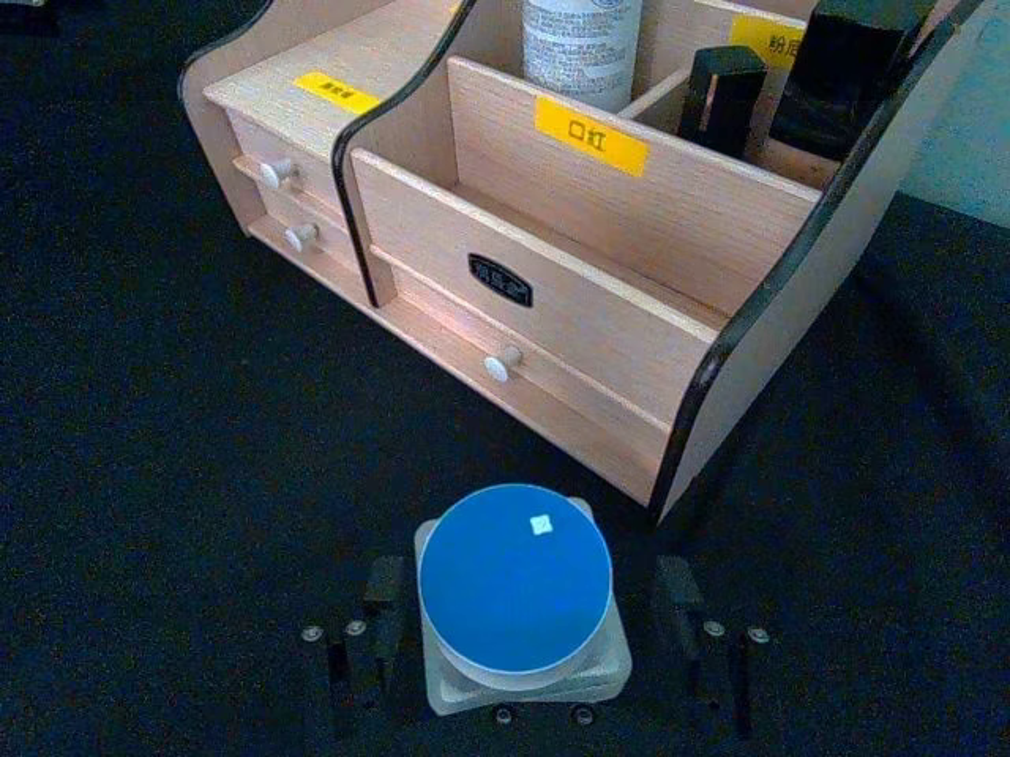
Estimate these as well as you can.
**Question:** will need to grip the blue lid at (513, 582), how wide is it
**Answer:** 5.2 centimetres.

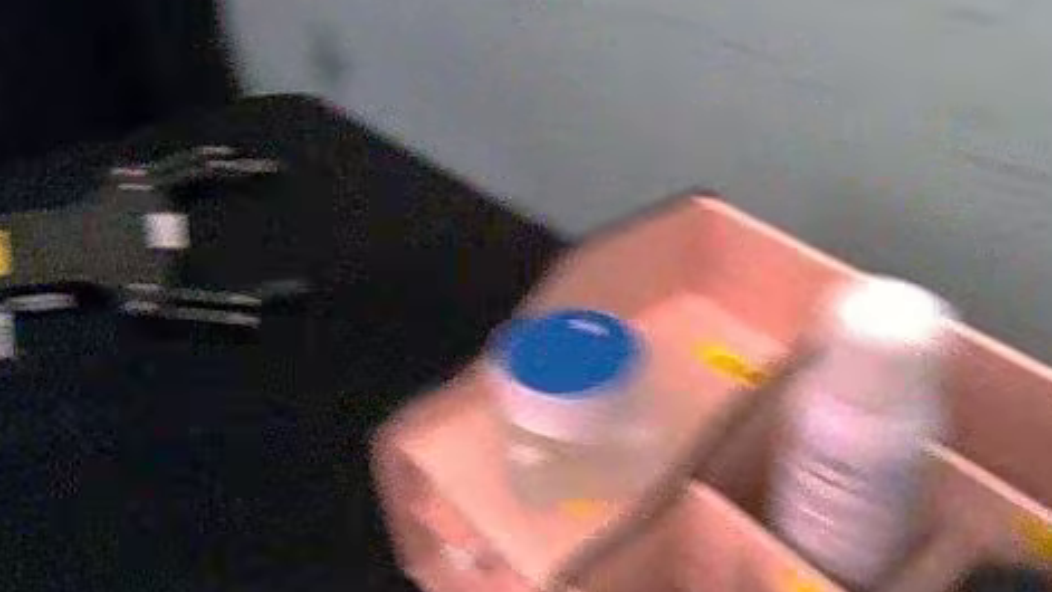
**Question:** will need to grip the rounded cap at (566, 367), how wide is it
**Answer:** 5.2 centimetres.

